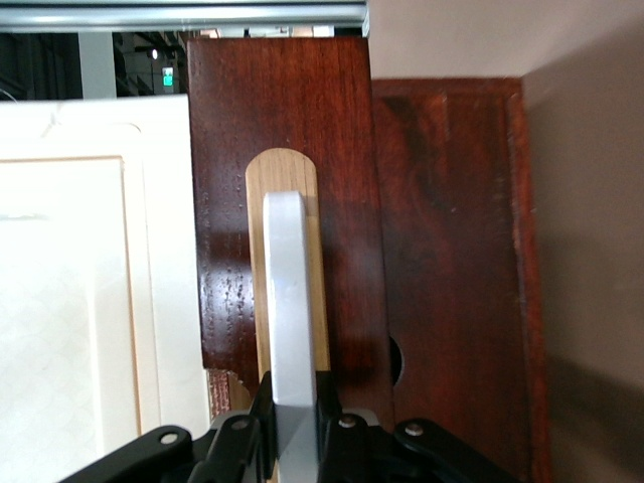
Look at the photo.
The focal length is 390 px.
(1) Does pixel (42, 248) sit beyond the 10 cm mark from the camera?
[a] No [b] Yes
Solution: b
(2) From the camera's point of view, which is nearer: pixel (300, 42) or the white bar at (290, 322)?
[a] the white bar at (290, 322) [b] pixel (300, 42)
Solution: a
(3) the depth at pixel (261, 146)?
[a] 27 cm [b] 18 cm [c] 12 cm [d] 41 cm
Solution: b
(4) Of the two, pixel (494, 289) and pixel (288, 461), which is closest to the camera?
[a] pixel (288, 461) [b] pixel (494, 289)
Solution: a
(5) In three-dimensional space, how far apart are pixel (74, 198) and the white bar at (290, 322)?
[a] 24 cm [b] 36 cm [c] 11 cm [d] 16 cm
Solution: d
(6) Pixel (42, 248) is how far from pixel (261, 146)?
[a] 23 cm [b] 15 cm
Solution: b
(7) How far from the camera would you say pixel (92, 236) is?
[a] 33 cm [b] 22 cm
Solution: b
(8) Quick one: depth of pixel (74, 198)?
[a] 22 cm [b] 40 cm
Solution: a
